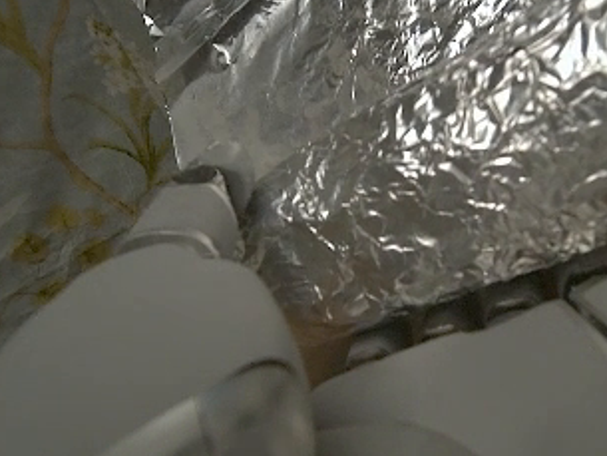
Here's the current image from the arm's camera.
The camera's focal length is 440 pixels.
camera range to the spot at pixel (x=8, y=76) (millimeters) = 467
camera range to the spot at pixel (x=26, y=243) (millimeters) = 446
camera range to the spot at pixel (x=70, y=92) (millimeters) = 504
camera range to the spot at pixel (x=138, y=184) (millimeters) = 528
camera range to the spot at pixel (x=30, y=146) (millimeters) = 465
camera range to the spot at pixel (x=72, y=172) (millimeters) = 486
